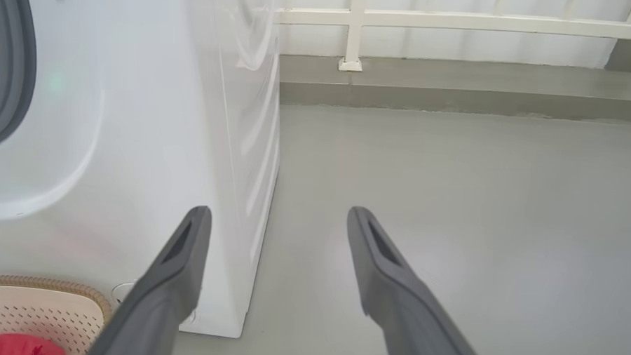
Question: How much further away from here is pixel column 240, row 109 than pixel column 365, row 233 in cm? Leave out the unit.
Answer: 26.0

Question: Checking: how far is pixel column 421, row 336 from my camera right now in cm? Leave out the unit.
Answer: 6.9

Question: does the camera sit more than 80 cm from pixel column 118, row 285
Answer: no

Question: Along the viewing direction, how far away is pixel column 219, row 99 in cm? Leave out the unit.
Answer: 28.3

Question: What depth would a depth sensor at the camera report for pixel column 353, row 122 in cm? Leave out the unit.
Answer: 102.3

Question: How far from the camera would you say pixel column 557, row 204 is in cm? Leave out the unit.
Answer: 77.2

